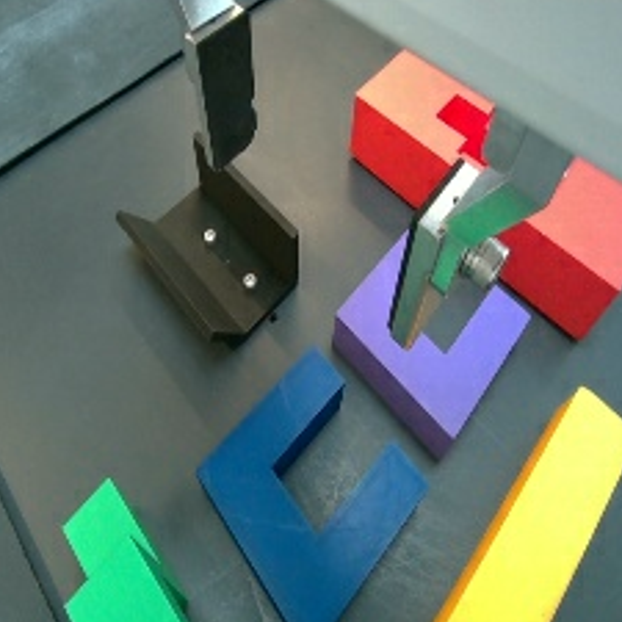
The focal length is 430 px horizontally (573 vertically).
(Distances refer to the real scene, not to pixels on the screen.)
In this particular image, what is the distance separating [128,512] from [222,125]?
16.9cm

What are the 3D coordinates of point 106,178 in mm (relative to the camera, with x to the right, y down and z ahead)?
(-194, -95, 398)

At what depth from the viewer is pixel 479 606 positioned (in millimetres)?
225

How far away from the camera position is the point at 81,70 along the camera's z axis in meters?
0.424

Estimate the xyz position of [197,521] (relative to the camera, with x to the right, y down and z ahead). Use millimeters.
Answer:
(-73, 101, 271)

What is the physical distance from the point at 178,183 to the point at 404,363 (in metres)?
0.244

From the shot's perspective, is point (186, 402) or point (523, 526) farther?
point (186, 402)

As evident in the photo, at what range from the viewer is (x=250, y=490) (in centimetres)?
25.1

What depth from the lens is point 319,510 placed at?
27.8 centimetres

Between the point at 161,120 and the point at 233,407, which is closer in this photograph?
the point at 233,407

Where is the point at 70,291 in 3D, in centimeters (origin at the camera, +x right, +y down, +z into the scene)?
(-19.7, -1.2, 34.2)

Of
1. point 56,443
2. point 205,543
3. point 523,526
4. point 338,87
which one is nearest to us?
point 523,526

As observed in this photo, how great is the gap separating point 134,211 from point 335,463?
0.246 metres

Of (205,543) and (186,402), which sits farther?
(186,402)

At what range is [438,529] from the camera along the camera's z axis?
0.908ft

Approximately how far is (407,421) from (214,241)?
0.620 ft

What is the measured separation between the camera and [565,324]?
0.336 m

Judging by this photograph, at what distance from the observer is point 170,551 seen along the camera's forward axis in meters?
0.263

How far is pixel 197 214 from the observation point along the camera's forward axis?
1.227ft

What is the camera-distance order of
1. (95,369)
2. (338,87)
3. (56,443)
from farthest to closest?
(338,87)
(95,369)
(56,443)

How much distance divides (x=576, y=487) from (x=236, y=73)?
0.251m

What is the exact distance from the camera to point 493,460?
0.298m

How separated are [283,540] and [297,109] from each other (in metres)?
0.331
